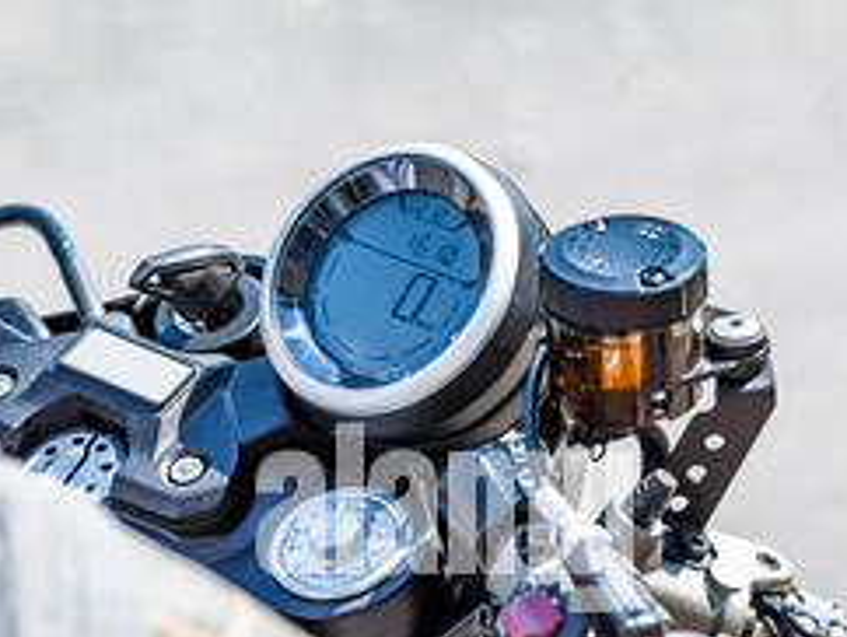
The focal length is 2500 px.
Which of the surface at (92, 589) or the digital speedometer display at pixel (407, 299) is the shorter distance from the camera? -> the surface at (92, 589)
Estimate how far from the lens the surface at (68, 614) is. Answer in millimeters. -> 598 mm
Tell me the distance from the viewpoint to the surface at (190, 533). Answer in millimeters. -> 916 mm
Tell me how far into the scene the surface at (316, 250) sits, measured from the camera. Answer in millimeters. -> 947 mm
